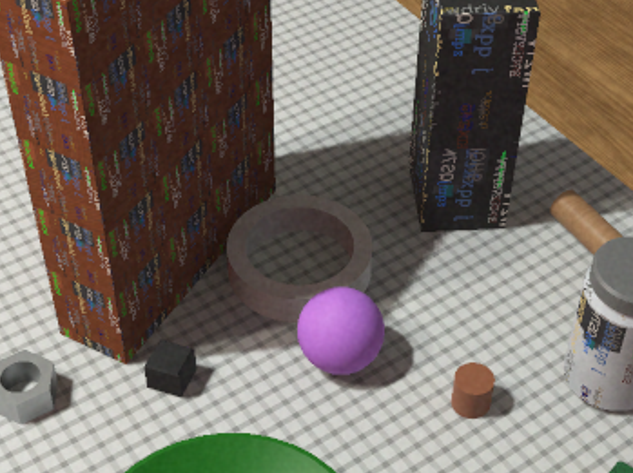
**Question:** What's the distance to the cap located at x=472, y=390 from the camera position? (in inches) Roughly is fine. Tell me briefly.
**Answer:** 30 inches or so.

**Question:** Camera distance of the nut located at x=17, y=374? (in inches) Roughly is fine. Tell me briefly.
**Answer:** 31 inches from the camera.

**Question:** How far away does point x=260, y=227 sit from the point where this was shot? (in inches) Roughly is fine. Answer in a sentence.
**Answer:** I'd estimate 34 inches.

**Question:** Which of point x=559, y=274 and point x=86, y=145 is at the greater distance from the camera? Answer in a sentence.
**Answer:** The more distant is point x=559, y=274.

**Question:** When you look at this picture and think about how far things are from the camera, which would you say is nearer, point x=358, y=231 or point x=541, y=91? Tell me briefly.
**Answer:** Point x=358, y=231, it seems.

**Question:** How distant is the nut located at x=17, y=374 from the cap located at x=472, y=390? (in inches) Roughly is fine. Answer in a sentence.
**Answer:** I get 11 inches.

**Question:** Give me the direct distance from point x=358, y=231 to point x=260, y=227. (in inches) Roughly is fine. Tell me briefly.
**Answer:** Straight line: 3 inches.

